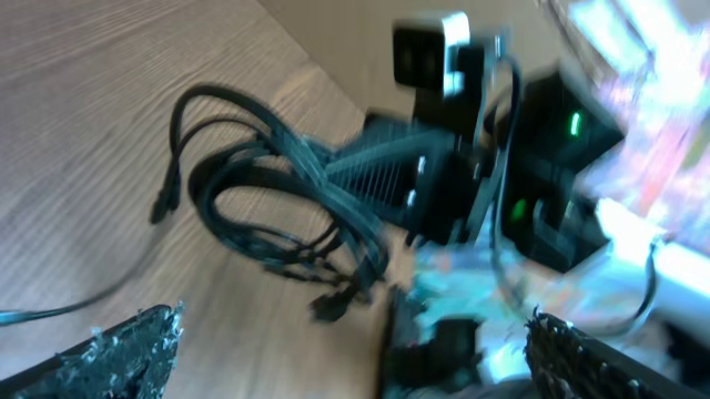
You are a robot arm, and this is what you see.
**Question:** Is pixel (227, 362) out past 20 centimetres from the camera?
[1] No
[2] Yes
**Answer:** 2

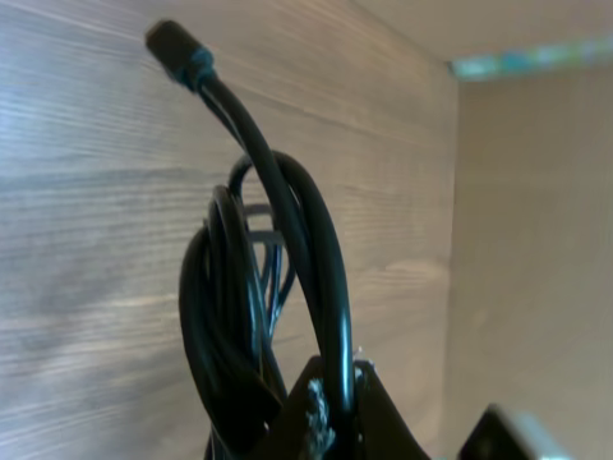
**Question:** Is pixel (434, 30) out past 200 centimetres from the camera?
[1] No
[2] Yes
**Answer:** 1

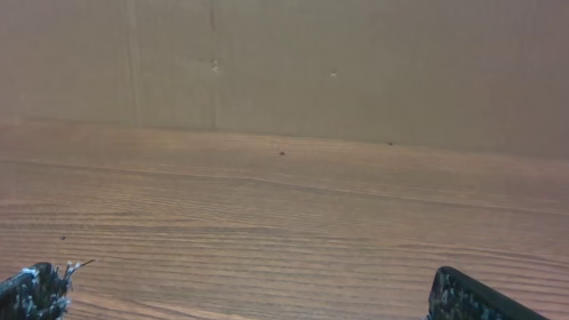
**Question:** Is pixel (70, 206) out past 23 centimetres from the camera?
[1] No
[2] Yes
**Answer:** 2

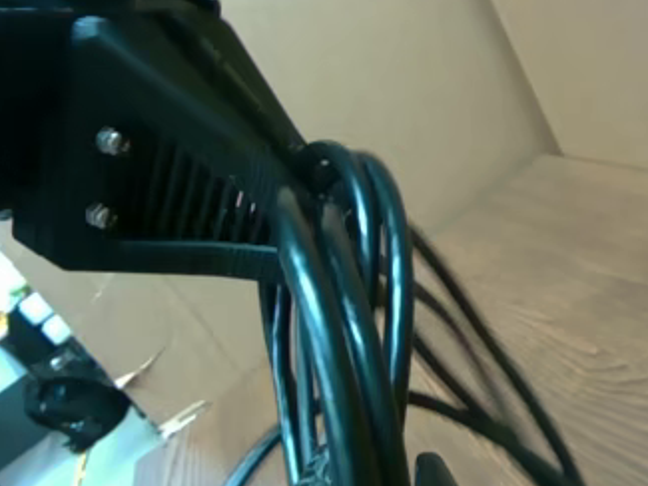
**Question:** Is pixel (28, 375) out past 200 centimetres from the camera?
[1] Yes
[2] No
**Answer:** 1

